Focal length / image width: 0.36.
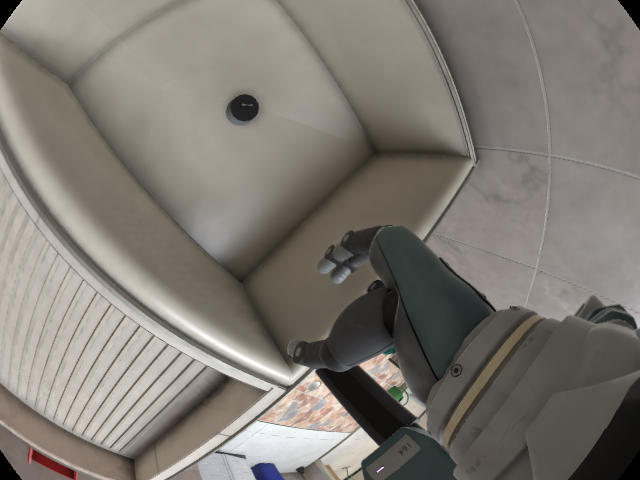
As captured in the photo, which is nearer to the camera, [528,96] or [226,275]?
[528,96]

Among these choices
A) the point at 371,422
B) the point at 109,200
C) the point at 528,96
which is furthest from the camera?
the point at 371,422

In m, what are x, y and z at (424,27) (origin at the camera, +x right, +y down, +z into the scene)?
(0.150, -0.306, 0.206)

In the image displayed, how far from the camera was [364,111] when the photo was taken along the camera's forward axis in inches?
17.85

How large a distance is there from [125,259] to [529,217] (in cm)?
61.7

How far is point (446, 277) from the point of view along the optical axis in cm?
8.3

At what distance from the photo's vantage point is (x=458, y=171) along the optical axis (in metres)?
0.330

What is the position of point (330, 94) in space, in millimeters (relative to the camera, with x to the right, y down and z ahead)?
(23, -321, 439)

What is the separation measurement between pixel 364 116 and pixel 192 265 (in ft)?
1.503

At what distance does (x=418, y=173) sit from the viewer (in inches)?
15.21

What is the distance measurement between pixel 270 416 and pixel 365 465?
155.2cm

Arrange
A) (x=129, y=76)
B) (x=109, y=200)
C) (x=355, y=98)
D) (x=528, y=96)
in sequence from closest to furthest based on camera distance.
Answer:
1. (x=109, y=200)
2. (x=528, y=96)
3. (x=129, y=76)
4. (x=355, y=98)

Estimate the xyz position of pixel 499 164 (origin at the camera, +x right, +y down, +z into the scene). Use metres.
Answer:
(0.335, -0.141, 0.323)

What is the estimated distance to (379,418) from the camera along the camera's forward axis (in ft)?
1.771

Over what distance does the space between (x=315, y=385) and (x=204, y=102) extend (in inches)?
76.42

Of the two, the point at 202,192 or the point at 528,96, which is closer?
the point at 528,96

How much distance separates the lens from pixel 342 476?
3.456m

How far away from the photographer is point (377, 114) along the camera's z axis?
43.3 centimetres

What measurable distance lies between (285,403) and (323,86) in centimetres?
200.2

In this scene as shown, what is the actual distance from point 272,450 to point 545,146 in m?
2.909

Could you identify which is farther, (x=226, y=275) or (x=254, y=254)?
(x=254, y=254)

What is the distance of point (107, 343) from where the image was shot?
0.178m

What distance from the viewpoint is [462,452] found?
35 mm
